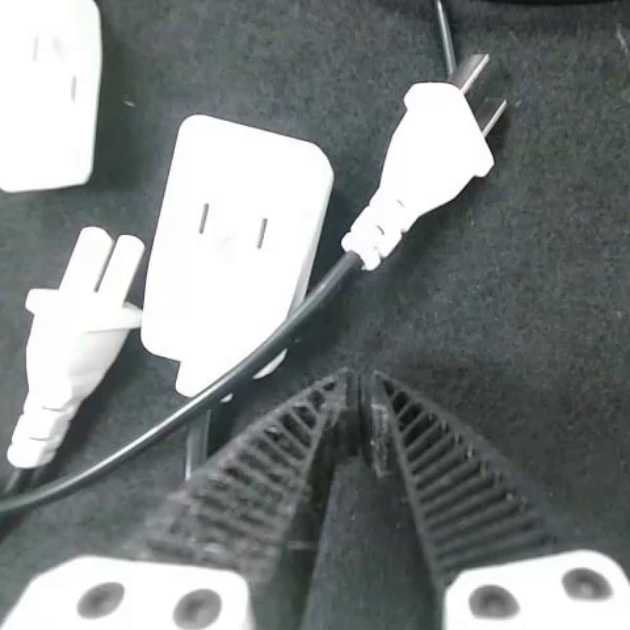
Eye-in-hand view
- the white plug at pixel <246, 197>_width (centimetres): 3.1
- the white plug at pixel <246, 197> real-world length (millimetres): 54
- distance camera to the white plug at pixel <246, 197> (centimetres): 11.9
